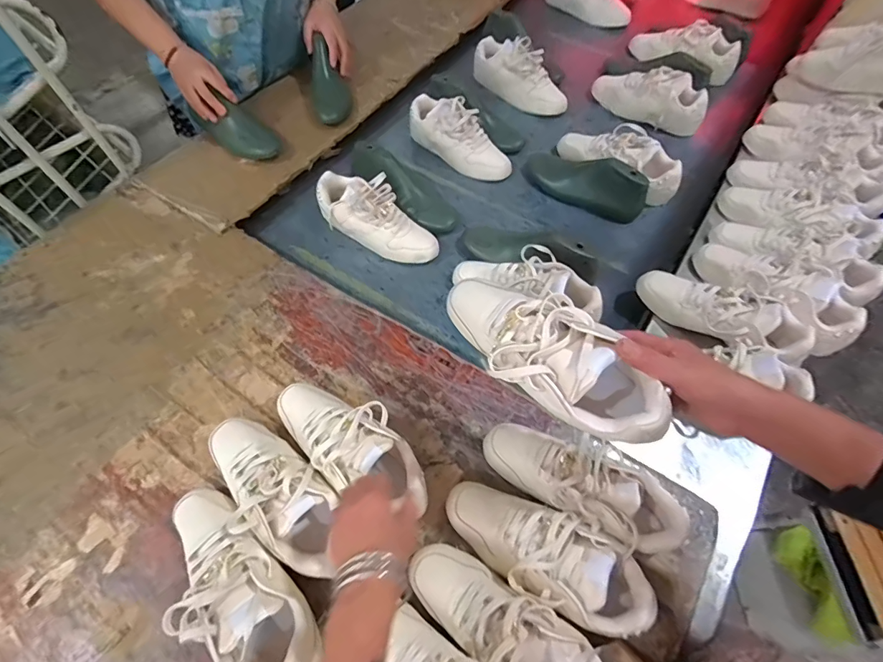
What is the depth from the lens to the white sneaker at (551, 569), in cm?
53.3
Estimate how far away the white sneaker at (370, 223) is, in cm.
83.6
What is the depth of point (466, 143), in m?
0.928
